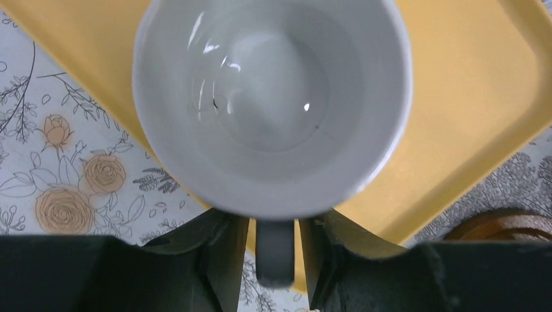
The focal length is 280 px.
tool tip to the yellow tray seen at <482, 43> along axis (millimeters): 79
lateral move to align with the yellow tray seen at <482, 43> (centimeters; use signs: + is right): 12.6
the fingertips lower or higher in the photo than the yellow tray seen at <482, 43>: lower
